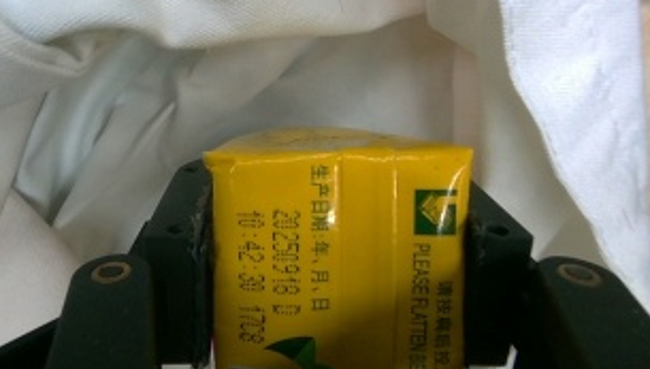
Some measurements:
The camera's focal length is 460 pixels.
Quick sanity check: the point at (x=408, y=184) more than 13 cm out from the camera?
No.
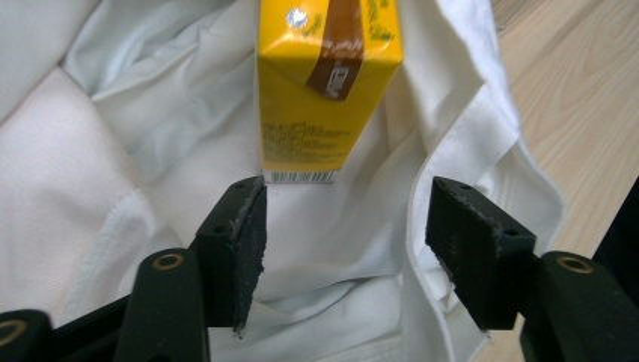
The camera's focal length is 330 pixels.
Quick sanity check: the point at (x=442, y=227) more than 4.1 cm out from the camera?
Yes.
